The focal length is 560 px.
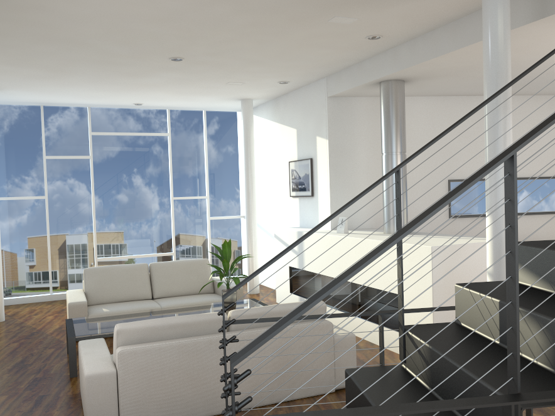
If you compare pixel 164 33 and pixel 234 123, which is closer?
pixel 164 33

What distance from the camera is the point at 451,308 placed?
2438mm

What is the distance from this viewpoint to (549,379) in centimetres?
163

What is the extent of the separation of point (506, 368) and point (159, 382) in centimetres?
190

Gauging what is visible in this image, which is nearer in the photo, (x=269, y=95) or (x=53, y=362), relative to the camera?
(x=53, y=362)

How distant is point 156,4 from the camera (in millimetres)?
3380

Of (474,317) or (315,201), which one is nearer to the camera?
(474,317)

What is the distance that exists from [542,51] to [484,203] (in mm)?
2291

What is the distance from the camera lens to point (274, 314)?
3316 millimetres

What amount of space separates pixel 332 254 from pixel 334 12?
222 cm

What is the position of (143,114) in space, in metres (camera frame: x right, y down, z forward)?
(-1.77, -1.23, 7.38)

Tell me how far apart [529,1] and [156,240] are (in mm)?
5470

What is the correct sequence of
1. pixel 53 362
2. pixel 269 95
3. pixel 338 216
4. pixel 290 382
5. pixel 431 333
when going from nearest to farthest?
pixel 431 333 < pixel 290 382 < pixel 53 362 < pixel 338 216 < pixel 269 95

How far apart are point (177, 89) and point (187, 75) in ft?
2.35

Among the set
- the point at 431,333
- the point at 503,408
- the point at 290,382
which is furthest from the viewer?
the point at 290,382

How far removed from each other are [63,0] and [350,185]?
3.30 metres

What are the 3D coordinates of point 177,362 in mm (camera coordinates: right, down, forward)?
(-545, 845, 3032)

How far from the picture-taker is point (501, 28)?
3066 mm

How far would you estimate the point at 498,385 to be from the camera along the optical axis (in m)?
1.59

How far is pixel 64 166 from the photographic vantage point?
7.01m

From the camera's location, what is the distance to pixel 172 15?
3.60 m

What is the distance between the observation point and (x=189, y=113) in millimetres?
7628

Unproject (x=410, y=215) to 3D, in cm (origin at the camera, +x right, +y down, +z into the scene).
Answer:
(139, 8, 581)
